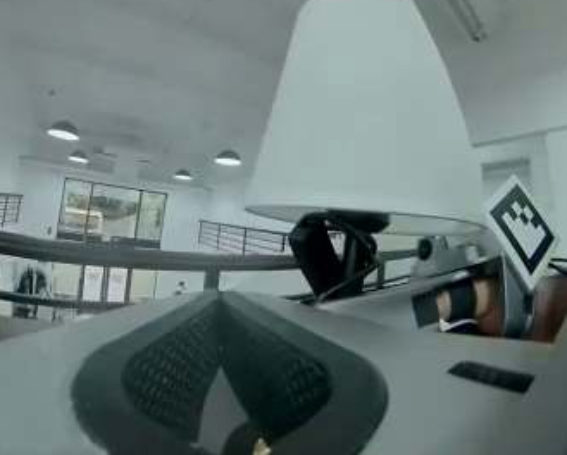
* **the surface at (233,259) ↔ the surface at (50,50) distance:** 4.69 meters
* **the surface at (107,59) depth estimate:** 3.12 meters
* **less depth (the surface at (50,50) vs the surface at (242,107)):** the surface at (50,50)
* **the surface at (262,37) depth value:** 3.02 meters
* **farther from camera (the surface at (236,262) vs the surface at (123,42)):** the surface at (123,42)
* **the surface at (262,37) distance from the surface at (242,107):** 2.17 meters
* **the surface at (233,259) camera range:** 1.22 meters
